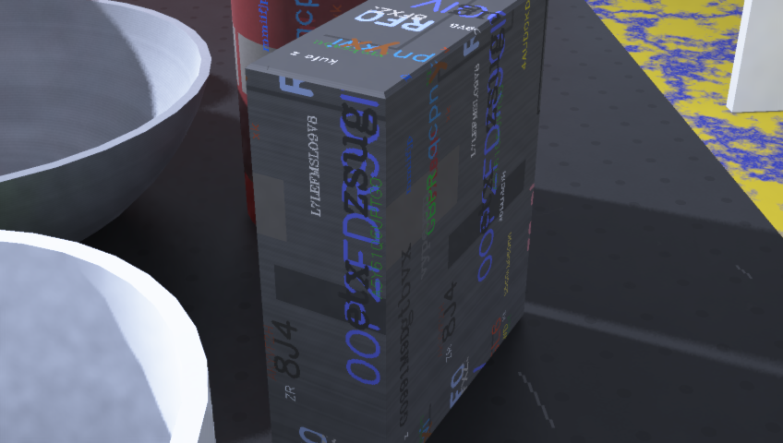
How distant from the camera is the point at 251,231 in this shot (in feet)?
1.02

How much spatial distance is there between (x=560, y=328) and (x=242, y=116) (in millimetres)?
111

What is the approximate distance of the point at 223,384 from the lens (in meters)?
0.25

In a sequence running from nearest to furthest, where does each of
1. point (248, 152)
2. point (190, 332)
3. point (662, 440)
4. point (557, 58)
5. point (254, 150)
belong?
point (190, 332) < point (254, 150) < point (662, 440) < point (248, 152) < point (557, 58)

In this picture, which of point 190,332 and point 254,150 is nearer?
point 190,332

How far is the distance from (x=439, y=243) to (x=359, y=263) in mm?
24

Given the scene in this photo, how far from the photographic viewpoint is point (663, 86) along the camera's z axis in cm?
215.9

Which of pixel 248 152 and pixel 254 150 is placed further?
pixel 248 152

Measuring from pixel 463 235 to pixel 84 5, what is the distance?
0.20 meters

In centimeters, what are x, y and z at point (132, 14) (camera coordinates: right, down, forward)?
(-8.7, -6.9, 34.6)

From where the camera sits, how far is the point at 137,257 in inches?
11.79

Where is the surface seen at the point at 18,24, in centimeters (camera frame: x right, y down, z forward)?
(-13.0, -6.8, 35.8)

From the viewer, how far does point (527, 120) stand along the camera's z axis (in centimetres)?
23.8

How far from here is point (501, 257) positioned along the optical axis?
246 mm

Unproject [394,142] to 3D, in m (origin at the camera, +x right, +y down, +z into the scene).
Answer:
(0.001, -0.014, 0.179)

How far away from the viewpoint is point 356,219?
187 millimetres

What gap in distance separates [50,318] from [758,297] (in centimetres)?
19.8

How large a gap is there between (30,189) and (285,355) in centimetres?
7.9

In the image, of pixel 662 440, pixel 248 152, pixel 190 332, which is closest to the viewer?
pixel 190 332

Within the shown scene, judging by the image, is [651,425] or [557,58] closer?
[651,425]

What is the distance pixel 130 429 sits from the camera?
15.8 centimetres

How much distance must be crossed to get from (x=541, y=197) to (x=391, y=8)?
0.442 ft

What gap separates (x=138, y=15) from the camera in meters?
0.34
